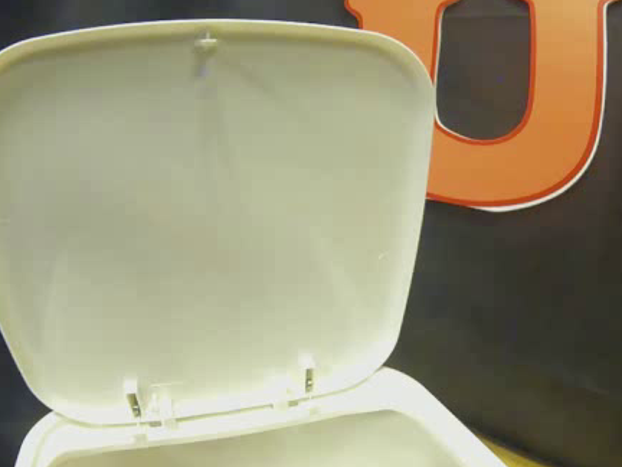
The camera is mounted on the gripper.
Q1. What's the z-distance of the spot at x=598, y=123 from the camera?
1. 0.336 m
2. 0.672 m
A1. 1.

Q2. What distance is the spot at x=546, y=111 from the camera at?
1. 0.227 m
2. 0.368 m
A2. 2.

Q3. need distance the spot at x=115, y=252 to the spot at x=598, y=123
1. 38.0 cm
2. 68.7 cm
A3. 1.

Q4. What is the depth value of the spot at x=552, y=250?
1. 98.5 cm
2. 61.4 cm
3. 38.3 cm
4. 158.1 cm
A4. 3.

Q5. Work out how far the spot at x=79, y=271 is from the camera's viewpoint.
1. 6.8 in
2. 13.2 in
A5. 1.

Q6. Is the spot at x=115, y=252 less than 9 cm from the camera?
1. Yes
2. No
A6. 2.

